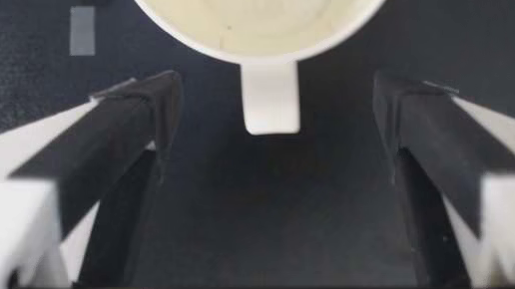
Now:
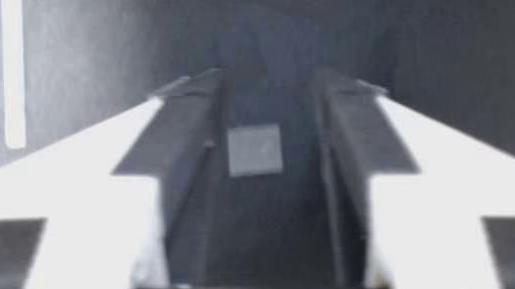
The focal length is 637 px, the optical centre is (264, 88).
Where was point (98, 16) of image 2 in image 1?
out of view
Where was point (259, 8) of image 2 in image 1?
out of view
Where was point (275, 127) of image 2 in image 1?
out of view
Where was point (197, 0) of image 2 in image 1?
out of view
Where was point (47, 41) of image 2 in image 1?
out of view
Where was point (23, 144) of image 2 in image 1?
out of view
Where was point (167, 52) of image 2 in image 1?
out of view
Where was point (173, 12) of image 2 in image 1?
out of view
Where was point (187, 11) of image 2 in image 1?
out of view
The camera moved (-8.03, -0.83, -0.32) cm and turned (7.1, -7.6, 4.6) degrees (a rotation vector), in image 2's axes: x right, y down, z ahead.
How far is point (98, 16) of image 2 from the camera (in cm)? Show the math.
Same point in image 1: out of view, so can't triangulate
Depth by eye ≈ 28.9 cm
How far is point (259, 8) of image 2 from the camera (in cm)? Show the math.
Same point in image 1: out of view, so can't triangulate
Depth by eye ≈ 27.8 cm
